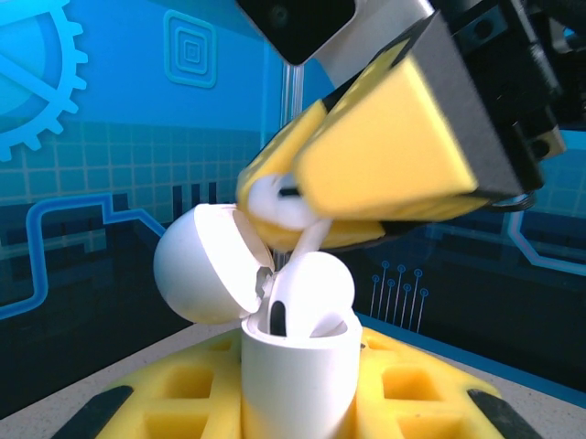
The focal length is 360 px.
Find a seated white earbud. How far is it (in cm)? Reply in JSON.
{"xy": [312, 296], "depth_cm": 6.1}
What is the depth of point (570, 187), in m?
0.58
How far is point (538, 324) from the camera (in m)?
0.64
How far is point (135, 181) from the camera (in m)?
0.59
